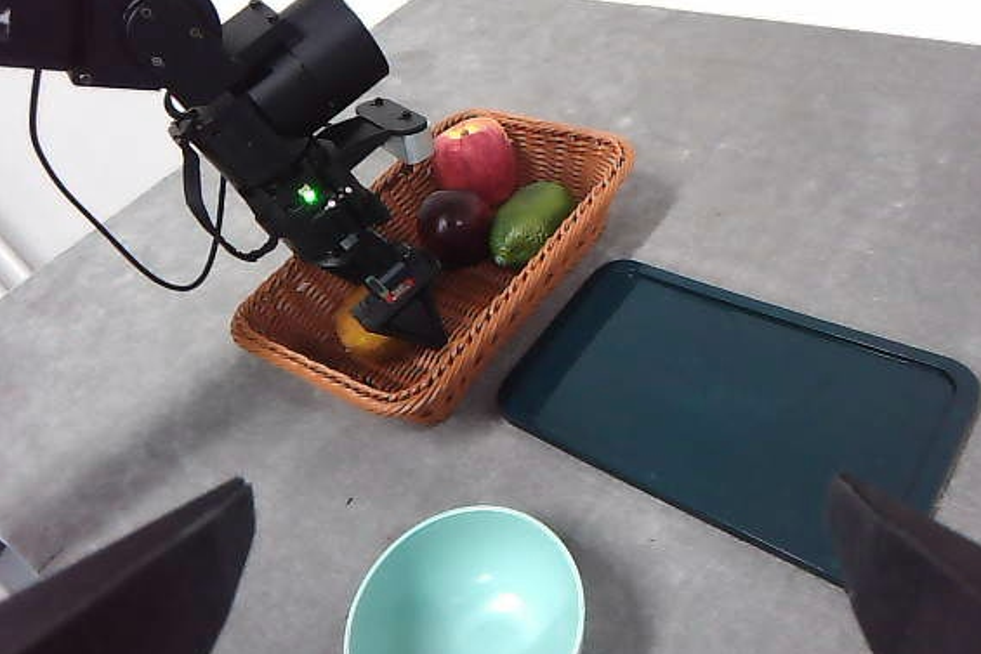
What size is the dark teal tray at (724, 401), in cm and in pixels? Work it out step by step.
Actual size ≈ 26.7 cm
Opposite edges: (559, 314), (938, 491)
Size in pixels = √((938 - 559)² + (491 - 314)²) = 418 px
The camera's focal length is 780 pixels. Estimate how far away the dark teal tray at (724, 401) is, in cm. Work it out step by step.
Depth = focal length · actual size / size in pixels = 780 · 26.7 / 418 = 49.8 cm
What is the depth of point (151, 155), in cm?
139.9
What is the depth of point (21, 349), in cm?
68.9
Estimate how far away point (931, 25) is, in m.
0.720
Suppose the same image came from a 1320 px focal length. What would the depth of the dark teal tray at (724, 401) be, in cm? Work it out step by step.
Depth = focal length · actual size / size in pixels = 1320 · 26.7 / 418 = 84.3 cm
